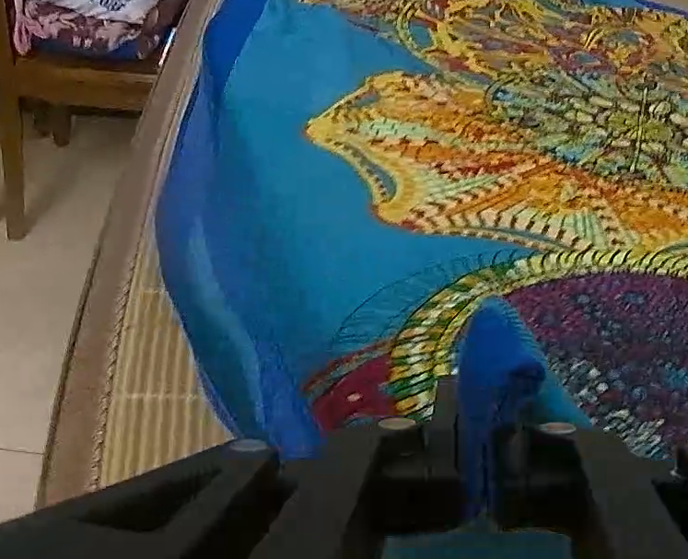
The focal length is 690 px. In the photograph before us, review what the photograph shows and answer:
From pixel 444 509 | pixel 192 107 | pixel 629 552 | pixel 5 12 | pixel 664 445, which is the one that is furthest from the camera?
pixel 5 12

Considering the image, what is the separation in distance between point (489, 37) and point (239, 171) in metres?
0.322

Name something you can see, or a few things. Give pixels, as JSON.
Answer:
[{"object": "blue cloth", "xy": [494, 368]}]

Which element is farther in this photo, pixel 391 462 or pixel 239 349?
pixel 239 349

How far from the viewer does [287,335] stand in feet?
1.087

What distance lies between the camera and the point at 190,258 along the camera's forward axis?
36.0 cm

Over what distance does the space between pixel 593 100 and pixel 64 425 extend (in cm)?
48.0

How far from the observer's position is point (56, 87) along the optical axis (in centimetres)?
112.0

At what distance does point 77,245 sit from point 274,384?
1.189m

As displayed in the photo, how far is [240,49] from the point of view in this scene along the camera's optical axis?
1.720 feet

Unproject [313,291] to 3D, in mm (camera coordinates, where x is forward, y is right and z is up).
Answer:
(353, -16, -6)

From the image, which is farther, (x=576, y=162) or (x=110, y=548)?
(x=576, y=162)

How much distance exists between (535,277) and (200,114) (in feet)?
0.805

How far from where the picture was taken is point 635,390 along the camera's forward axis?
1.074 ft

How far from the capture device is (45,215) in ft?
4.611

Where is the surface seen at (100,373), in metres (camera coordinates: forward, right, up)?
(0.310, -0.115, -0.045)

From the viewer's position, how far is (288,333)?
0.332 meters

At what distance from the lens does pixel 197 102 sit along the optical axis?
18.31 inches
